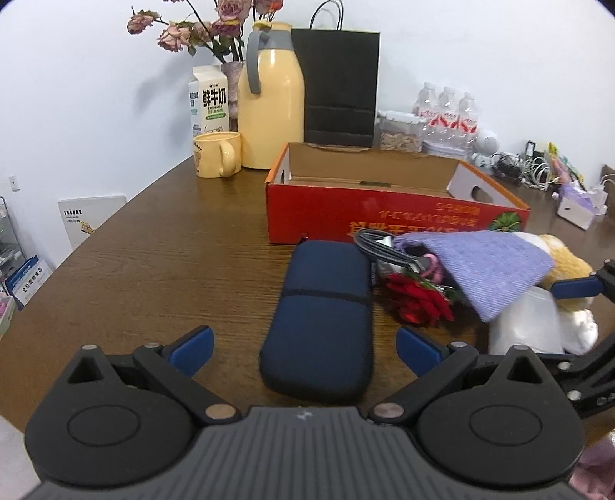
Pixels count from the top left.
the navy pouch @ 317,353 width (real) ... 6.8 cm.
the navy pouch @ 317,353 distance to camera ... 17.3 cm.
Distance (the purple cloth @ 494,268, the cardboard box @ 323,191) ... 17.6 cm.
